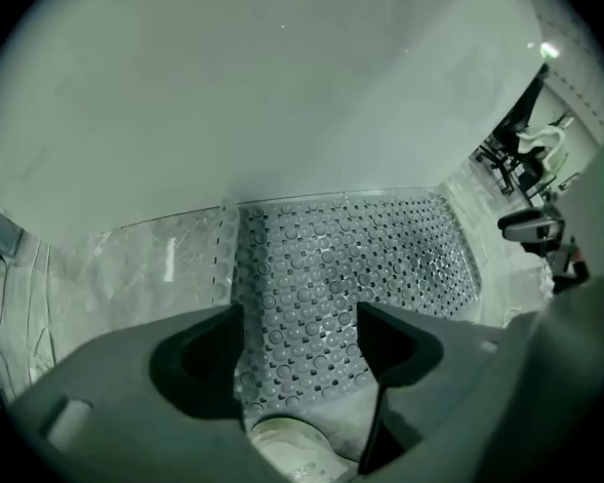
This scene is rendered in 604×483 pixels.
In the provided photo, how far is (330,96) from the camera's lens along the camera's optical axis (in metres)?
0.157

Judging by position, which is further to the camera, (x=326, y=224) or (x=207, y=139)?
(x=326, y=224)

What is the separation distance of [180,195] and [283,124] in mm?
218

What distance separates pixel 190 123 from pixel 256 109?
0.293ft

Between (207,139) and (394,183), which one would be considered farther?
(394,183)

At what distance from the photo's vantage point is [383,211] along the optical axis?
1.116 feet

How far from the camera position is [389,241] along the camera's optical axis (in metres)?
0.310

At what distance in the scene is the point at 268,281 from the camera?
0.247 metres

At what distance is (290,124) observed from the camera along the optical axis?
0.182 m

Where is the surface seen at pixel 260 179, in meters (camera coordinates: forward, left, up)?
(0.260, 0.074, 0.110)

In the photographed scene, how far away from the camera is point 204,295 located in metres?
0.229

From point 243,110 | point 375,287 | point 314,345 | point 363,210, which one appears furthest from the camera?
point 363,210

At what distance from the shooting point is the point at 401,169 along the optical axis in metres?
0.324

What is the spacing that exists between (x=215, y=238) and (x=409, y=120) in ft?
1.402

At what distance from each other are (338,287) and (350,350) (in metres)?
0.107

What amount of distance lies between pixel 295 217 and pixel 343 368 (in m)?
0.279

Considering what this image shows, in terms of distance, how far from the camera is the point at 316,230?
29.5cm

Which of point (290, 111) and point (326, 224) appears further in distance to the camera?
point (326, 224)

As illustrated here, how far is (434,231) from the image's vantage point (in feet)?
1.145

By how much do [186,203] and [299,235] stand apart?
0.762 feet

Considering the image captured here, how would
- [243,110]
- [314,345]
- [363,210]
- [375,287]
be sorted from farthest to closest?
[363,210] → [375,287] → [314,345] → [243,110]

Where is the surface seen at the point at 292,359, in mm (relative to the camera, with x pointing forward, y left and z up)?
(207, 14, -181)

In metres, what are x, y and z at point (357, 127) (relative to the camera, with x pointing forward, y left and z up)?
(0.208, -0.092, 0.186)
